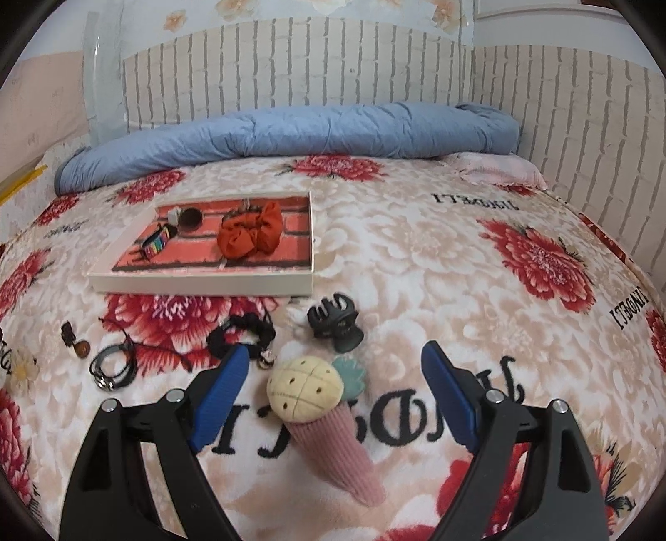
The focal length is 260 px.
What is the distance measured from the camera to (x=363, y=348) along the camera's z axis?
0.765 feet

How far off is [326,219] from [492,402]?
1.255 feet

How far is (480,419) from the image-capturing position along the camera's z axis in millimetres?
62

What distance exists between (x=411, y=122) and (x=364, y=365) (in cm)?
82.0

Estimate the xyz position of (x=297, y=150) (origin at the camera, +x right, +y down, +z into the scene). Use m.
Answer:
(-0.114, -0.388, 0.746)

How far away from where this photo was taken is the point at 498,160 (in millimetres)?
707

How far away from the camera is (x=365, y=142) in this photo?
0.74m

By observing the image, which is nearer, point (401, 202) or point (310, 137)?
point (401, 202)

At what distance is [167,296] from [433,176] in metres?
0.71

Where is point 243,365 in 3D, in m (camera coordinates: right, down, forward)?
(-0.041, 0.042, 0.107)

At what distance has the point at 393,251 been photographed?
0.36 m

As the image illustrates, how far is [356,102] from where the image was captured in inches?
40.64

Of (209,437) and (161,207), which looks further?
(161,207)

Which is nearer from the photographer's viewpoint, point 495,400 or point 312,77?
point 495,400

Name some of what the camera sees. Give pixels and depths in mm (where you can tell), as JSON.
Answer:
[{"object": "rolled pale-blue quilt", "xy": [291, 129], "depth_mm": 723}, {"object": "shallow white-rimmed tray", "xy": [200, 287], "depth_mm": 266}, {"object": "black scrunchie", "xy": [242, 335], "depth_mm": 244}, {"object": "coiled dark cord bracelet", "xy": [113, 368]}, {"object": "plush cream blanket", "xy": [416, 258], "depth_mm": 347}, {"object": "knitted ice-cream-cone plush", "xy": [325, 420], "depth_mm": 158}]

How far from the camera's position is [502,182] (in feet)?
2.28

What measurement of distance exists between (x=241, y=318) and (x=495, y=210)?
0.59 metres

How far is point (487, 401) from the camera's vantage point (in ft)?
0.21
